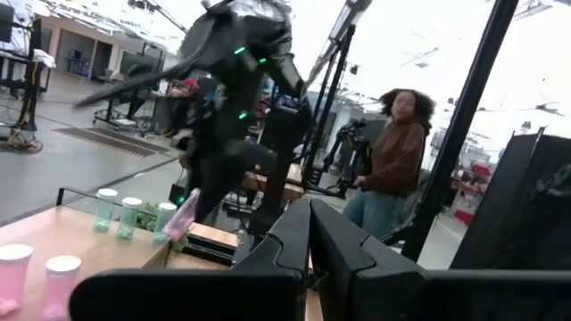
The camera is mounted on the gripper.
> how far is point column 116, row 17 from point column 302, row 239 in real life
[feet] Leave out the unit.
19.3
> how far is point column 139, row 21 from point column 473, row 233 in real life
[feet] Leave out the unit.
18.3
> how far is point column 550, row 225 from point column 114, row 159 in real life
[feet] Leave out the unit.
15.5
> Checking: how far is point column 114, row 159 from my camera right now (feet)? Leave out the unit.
12.4
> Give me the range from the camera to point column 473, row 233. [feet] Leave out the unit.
9.8
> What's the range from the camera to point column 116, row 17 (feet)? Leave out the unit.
15.3
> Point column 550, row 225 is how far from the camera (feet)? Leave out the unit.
7.9
